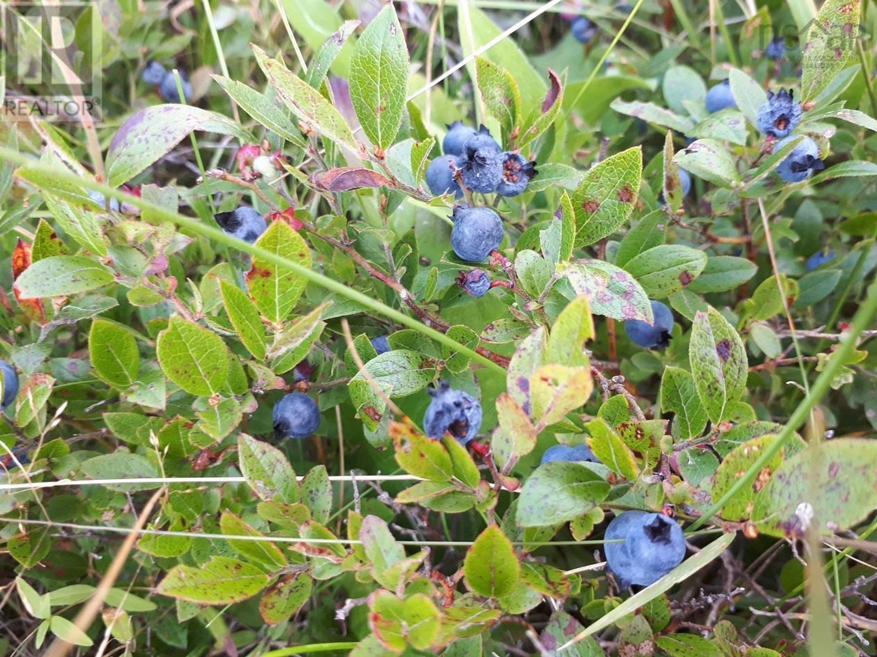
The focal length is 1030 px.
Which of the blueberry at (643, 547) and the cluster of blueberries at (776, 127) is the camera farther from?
The cluster of blueberries
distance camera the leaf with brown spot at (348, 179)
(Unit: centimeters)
13.8 cm
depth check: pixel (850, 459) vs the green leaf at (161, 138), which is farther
The green leaf at (161, 138)
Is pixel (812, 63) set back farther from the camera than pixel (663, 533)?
Yes
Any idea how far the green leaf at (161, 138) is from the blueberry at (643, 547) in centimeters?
8.4 cm
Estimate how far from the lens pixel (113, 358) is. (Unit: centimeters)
14.2 cm
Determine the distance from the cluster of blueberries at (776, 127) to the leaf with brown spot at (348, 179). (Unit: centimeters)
6.6 cm
